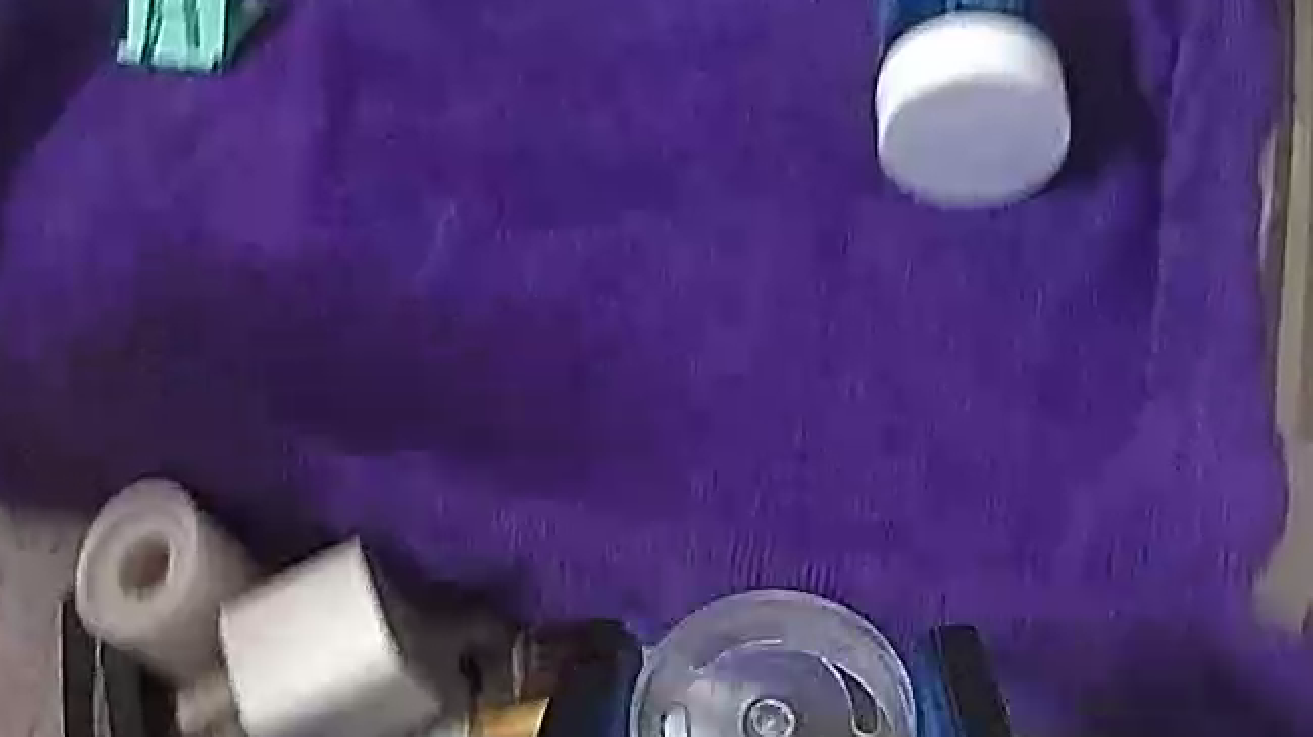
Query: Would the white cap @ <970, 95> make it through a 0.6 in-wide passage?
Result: no
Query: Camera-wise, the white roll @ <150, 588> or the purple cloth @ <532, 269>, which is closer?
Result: the white roll
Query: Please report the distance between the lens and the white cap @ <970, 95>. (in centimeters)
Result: 21.7 cm
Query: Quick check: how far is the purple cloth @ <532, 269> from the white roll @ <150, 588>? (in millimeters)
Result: 98 mm
